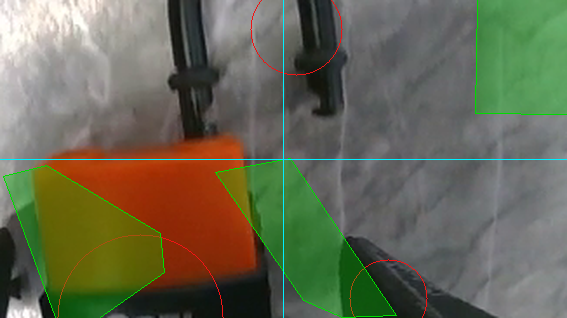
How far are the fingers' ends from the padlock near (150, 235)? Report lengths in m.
0.019 meters.
